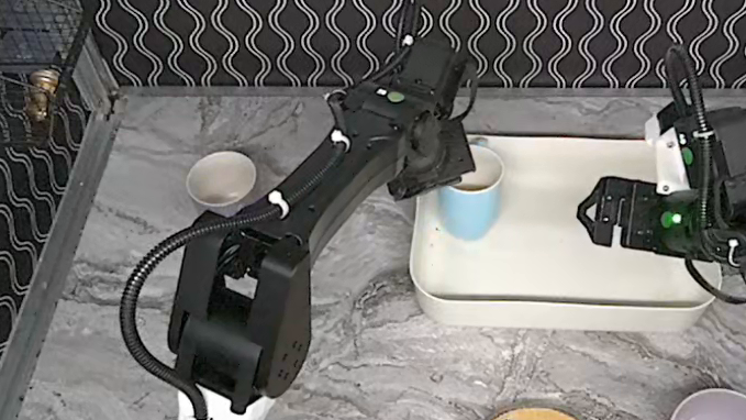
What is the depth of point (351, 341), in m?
0.97
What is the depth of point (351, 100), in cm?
74.7
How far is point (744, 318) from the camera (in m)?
1.00
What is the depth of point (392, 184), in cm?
92.5
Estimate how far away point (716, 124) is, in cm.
65.4
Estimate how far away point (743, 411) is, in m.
0.84
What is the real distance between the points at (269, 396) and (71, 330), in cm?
49.1
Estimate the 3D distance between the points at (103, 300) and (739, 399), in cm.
74.4
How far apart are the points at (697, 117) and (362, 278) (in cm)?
51.4
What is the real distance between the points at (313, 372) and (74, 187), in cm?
49.1
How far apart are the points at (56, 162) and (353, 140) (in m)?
0.64
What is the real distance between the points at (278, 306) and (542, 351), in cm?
46.0
